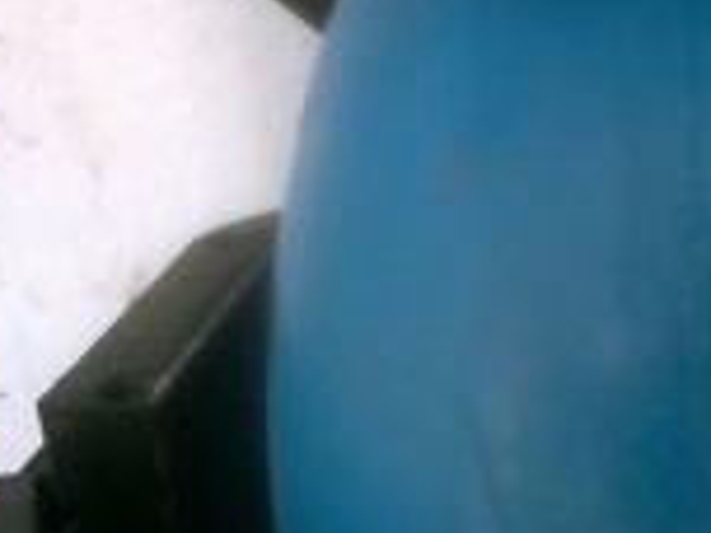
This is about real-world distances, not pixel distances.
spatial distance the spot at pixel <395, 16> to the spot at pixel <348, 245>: 17 mm.
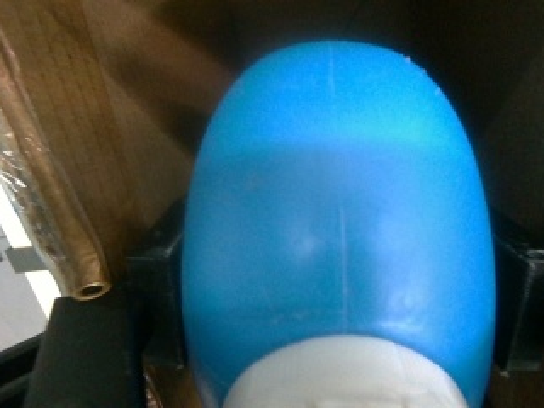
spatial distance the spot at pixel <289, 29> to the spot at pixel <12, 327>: 1430 mm.
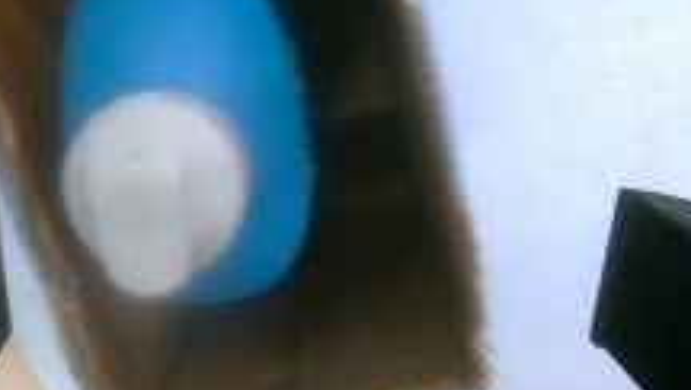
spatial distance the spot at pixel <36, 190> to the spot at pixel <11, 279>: 206 mm.
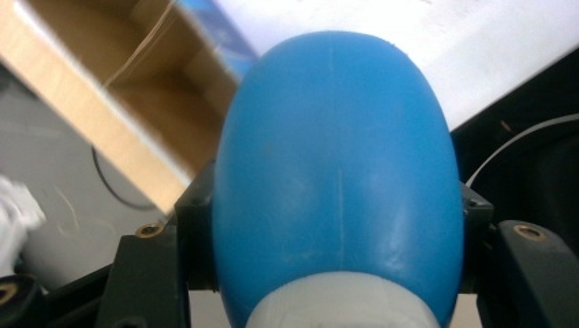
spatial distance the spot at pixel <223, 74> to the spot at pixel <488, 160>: 437 mm.
